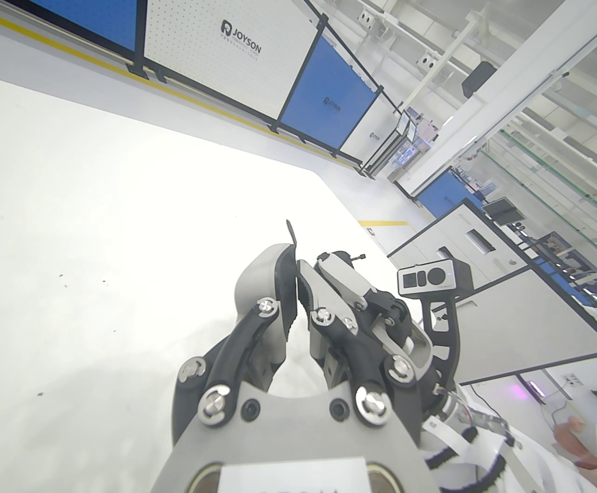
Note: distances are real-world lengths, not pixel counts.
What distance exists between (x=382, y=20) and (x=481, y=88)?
232.6cm

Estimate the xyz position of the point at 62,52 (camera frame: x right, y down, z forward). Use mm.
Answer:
(-1378, -1222, 1162)

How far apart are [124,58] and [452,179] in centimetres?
385.0

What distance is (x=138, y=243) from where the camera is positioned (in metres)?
0.232

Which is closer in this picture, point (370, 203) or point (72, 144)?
point (72, 144)

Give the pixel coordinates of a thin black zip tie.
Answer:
[291,231]

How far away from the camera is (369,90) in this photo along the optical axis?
2.370 meters

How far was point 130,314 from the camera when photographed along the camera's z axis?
0.190 meters

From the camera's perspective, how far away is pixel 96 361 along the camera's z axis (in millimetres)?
159

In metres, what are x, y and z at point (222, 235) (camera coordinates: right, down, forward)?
(-0.109, -0.037, 0.312)

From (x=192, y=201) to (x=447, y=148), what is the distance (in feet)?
12.330

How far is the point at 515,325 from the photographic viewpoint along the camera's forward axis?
0.733 meters

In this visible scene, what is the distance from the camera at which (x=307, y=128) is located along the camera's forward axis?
243.6 centimetres

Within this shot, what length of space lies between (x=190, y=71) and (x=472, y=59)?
4.188 m

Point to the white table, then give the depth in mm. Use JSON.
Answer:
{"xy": [140, 210], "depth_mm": 257}

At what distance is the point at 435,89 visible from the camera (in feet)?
11.648

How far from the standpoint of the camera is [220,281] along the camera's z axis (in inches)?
10.37

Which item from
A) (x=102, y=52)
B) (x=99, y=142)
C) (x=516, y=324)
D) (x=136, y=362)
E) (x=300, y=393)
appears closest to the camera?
(x=136, y=362)

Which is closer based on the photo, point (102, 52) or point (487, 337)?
point (487, 337)
